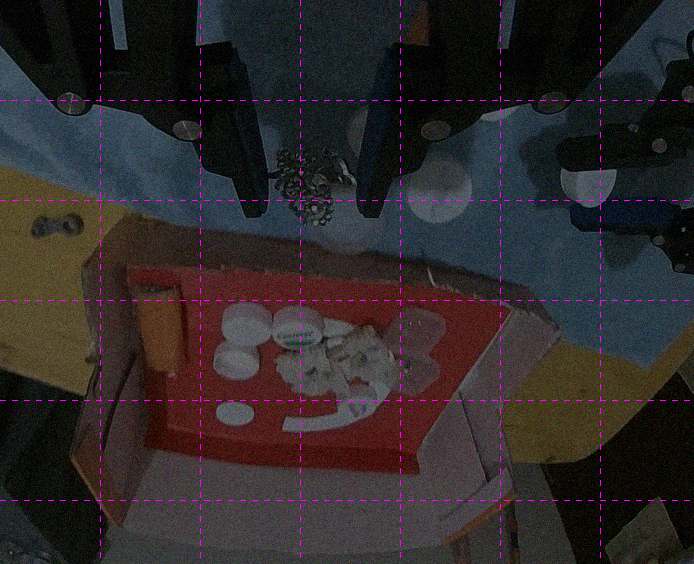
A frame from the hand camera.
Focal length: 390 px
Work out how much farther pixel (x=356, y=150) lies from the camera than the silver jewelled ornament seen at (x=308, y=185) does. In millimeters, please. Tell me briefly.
Depth difference is 63 millimetres.
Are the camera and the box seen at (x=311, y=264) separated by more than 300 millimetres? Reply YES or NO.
NO
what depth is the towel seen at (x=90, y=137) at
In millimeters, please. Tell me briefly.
It's roughly 160 millimetres from the lens.
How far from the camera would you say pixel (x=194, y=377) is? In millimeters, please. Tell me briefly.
Close to 265 millimetres.
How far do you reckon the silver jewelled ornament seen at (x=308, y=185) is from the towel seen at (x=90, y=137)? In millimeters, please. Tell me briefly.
About 133 millimetres apart.
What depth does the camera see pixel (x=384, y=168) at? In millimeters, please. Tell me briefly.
It's about 93 millimetres away.
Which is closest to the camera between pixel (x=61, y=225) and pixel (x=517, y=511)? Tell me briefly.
Pixel (x=61, y=225) sits closer.
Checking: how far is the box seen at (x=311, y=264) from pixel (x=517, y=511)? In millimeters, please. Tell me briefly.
Approximately 1622 millimetres.
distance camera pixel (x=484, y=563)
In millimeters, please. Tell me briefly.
It's roughly 1067 millimetres from the lens.
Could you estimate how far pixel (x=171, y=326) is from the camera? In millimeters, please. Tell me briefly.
Its depth is about 216 millimetres.
